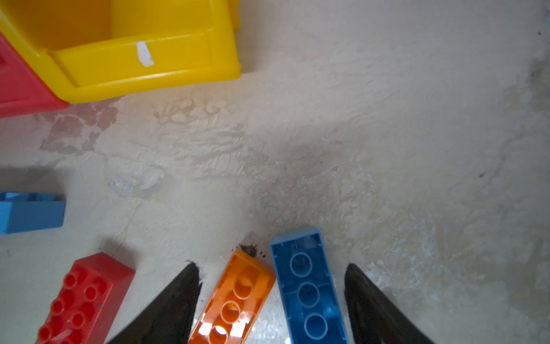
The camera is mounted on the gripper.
**Question:** Distance from the end of the fingers to the upturned orange brick seen at (235, 297), please. [millimetres] Digits only.
**Answer:** 52

**Question:** Quick one: is the upturned blue brick seen at (309, 289) leftward of the tool tip?
**Answer:** no

**Question:** How far to go forward till I'm level with the upturned blue brick seen at (309, 289), in millimetres? Digits only.
**Answer:** 15

